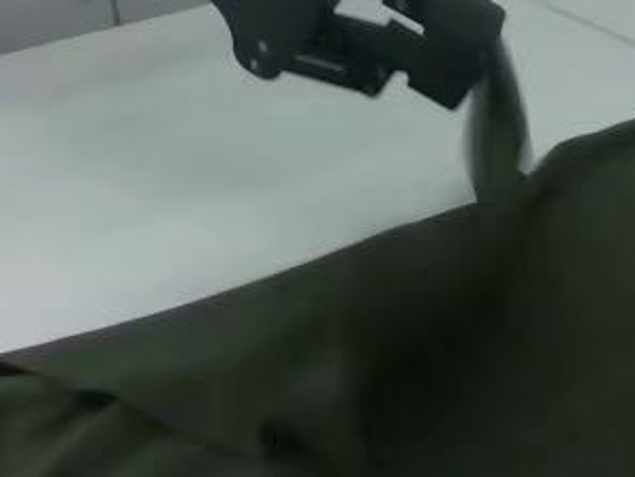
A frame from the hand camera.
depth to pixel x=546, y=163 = 55 cm
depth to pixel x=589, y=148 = 56 cm
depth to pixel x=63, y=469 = 41 cm
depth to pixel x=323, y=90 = 67 cm
